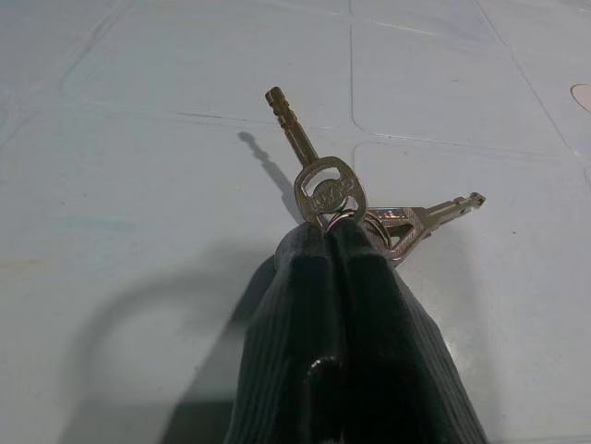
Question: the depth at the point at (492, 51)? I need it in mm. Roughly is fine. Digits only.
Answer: 240

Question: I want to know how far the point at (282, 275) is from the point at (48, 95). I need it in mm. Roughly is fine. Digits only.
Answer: 114

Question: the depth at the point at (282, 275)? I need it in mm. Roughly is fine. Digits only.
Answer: 72

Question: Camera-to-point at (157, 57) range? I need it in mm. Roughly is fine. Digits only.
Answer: 155

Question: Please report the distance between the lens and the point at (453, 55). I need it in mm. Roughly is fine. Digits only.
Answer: 222

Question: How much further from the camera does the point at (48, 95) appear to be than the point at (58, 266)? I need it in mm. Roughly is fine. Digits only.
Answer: 35

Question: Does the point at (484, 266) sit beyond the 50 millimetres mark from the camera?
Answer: yes

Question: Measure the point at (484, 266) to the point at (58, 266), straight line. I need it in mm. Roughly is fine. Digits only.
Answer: 122

